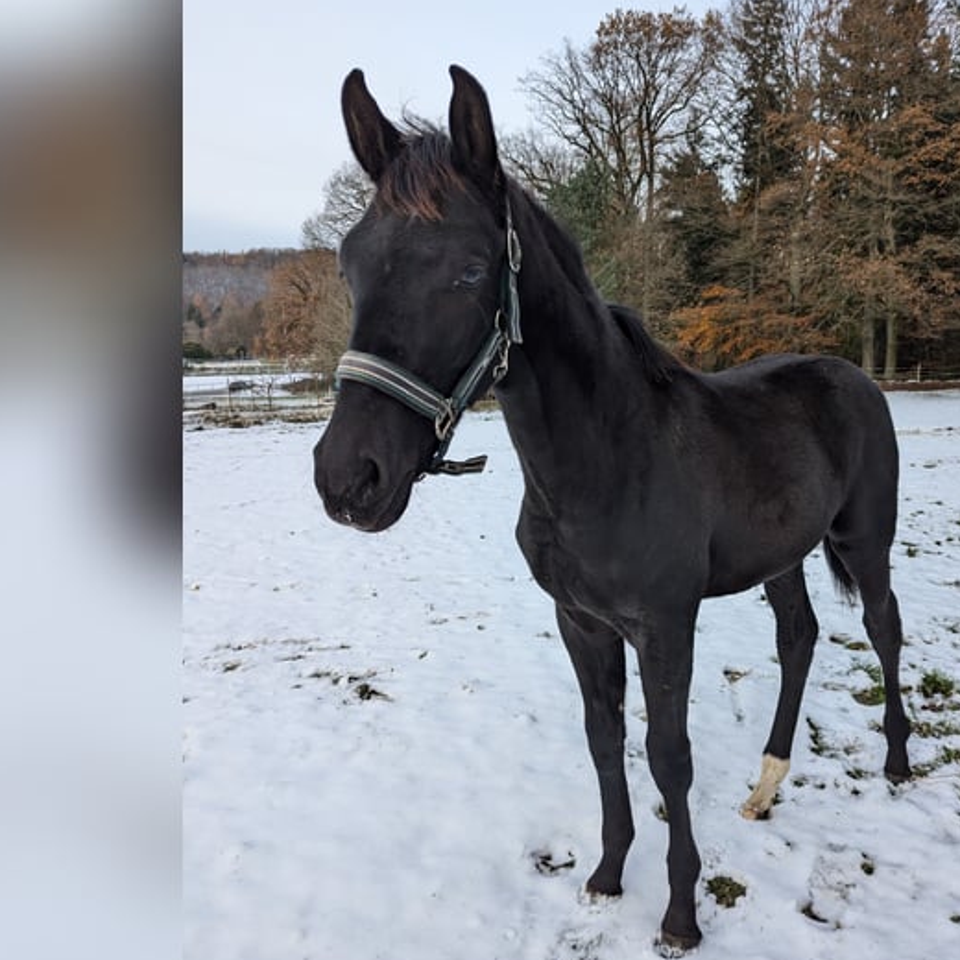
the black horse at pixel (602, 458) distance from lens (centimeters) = 140
